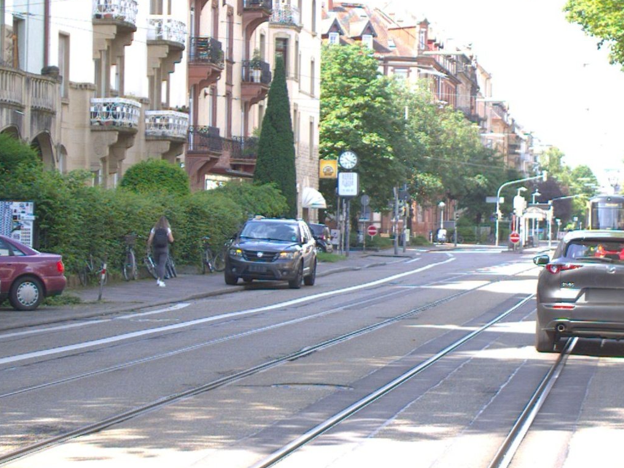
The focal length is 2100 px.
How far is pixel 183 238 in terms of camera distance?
48.1m

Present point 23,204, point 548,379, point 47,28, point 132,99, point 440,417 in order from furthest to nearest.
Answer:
point 132,99 → point 47,28 → point 23,204 → point 548,379 → point 440,417

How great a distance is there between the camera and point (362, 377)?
68.8ft

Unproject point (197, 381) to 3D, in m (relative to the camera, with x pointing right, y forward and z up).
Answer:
(-1.09, 20.13, -1.41)

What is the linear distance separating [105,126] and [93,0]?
4.08 m

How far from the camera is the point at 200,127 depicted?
77.9 meters

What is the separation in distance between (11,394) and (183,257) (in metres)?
29.8

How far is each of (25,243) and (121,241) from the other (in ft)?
32.4

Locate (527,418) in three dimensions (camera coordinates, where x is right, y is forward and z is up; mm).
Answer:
(1713, 16839, -1462)

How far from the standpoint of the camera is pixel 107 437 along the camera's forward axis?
14.6 m

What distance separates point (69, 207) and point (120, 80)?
27.7m

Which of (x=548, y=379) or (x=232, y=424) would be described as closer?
(x=232, y=424)

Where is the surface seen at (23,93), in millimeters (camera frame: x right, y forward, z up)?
(-7402, 53600, 3577)

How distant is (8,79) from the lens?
172 feet

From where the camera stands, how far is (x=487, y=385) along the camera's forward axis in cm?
2057

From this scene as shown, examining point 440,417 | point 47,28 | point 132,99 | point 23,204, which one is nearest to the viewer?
point 440,417

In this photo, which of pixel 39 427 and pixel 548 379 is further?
pixel 548 379

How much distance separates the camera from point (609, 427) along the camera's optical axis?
53.9 ft

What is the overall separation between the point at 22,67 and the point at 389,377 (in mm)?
33835

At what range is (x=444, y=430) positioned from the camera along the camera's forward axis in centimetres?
1580

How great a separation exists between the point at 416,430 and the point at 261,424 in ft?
3.87

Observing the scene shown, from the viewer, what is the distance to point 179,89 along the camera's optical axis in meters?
79.2
